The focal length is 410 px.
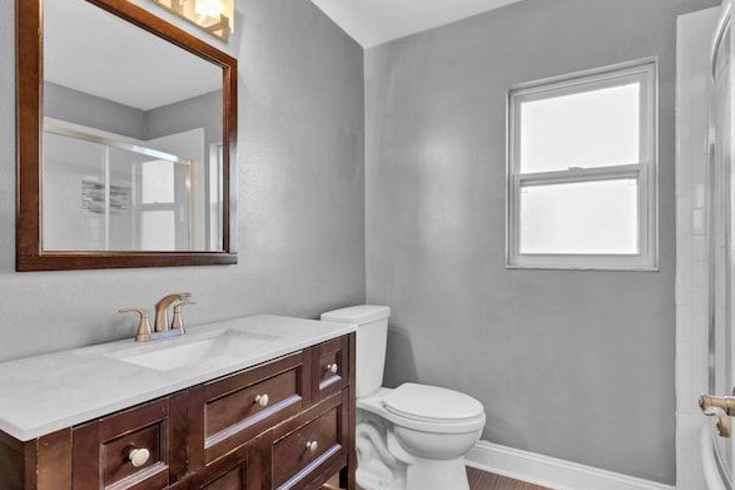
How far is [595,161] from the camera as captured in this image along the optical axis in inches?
81.1

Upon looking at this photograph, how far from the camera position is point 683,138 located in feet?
5.75

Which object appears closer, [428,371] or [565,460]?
[565,460]

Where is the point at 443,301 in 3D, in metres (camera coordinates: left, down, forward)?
(-0.44, 0.33, 2.36)

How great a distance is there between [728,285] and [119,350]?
1878 millimetres

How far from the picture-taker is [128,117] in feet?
4.60

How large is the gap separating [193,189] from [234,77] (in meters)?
0.51

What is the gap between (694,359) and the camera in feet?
5.65

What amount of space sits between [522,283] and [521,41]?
127 centimetres

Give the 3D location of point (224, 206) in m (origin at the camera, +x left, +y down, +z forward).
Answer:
(0.57, -0.16, 1.68)

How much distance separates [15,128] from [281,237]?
102 centimetres

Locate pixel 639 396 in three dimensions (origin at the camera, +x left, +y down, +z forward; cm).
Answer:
(-127, 71, 186)

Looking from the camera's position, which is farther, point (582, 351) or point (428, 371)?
point (428, 371)

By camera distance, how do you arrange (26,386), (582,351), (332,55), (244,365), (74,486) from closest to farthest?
(74,486)
(26,386)
(244,365)
(582,351)
(332,55)

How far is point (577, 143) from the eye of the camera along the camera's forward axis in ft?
6.93

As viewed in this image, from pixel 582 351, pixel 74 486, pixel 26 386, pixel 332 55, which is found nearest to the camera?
pixel 74 486

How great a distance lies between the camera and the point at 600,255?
6.60 ft

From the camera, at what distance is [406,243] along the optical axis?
2481 mm

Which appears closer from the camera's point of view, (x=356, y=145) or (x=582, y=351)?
(x=582, y=351)

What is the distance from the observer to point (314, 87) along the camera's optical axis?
2.20m

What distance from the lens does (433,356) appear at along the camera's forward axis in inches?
93.9

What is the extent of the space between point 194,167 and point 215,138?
0.15m

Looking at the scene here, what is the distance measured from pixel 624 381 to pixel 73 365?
215 cm
